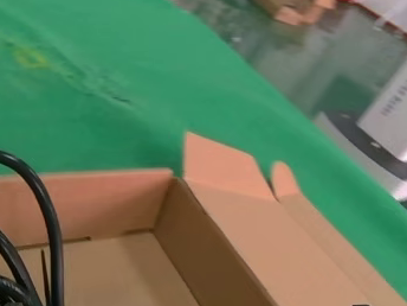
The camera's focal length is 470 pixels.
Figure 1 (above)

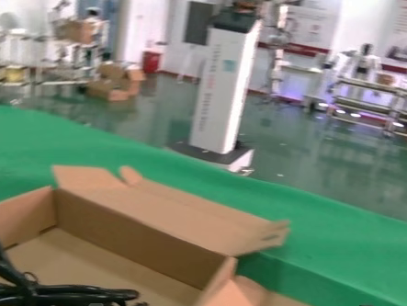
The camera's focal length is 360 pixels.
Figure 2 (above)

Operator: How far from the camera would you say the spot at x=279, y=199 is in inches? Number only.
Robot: 25.6
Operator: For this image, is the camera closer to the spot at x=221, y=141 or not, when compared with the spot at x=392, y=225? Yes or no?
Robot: no
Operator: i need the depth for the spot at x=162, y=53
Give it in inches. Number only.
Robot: 262.3
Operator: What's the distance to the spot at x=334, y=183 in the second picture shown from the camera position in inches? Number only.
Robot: 127.0
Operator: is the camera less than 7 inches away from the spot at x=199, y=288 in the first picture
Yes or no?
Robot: no
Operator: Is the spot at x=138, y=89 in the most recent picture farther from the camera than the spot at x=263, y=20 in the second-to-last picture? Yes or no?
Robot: yes
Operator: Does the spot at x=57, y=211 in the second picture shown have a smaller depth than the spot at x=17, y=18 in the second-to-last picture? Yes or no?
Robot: yes
